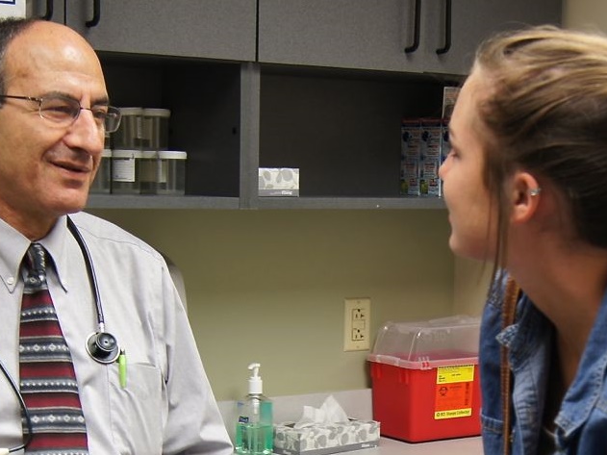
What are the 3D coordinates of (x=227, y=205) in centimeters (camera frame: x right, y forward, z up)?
(-16, 229, 5)

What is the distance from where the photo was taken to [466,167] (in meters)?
1.17

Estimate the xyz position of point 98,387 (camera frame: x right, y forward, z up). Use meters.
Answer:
(-0.32, 1.68, -0.25)

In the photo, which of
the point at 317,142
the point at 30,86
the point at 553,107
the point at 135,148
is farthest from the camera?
the point at 317,142

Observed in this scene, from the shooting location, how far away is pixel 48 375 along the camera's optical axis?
1.62m

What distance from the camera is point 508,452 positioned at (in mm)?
1310

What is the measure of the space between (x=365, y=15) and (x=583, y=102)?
1400 millimetres

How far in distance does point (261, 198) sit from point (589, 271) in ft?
4.07

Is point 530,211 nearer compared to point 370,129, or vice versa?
point 530,211

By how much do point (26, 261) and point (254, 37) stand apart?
810 mm

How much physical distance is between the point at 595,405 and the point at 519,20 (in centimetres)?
174

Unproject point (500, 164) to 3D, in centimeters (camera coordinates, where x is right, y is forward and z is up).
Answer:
(20, 113, 6)

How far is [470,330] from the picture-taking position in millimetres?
2846

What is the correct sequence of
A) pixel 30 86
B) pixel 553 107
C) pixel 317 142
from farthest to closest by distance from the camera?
pixel 317 142 → pixel 30 86 → pixel 553 107

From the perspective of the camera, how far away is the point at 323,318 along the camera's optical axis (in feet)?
9.19

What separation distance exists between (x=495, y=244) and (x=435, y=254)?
182 centimetres

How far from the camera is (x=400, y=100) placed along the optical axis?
112 inches

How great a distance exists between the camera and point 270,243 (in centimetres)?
270

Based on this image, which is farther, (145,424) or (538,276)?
(145,424)

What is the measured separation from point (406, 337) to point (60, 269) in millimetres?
1289

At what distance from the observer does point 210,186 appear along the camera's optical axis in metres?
2.39

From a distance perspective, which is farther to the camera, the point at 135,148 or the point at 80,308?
the point at 135,148

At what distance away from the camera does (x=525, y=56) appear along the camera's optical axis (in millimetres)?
1113
